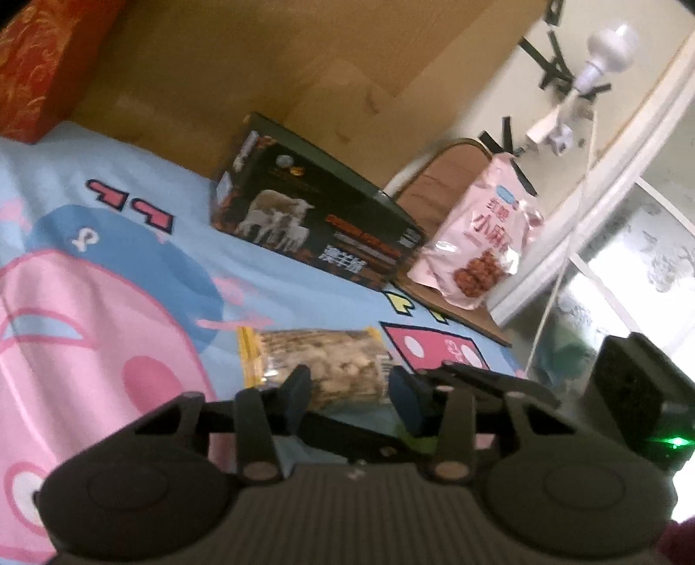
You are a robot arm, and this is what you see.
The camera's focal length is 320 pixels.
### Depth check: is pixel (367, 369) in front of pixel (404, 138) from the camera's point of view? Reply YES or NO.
YES.

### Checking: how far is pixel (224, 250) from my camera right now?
It's roughly 21.8 cm from the lens.

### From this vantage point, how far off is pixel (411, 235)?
I'd estimate 31.6 cm.

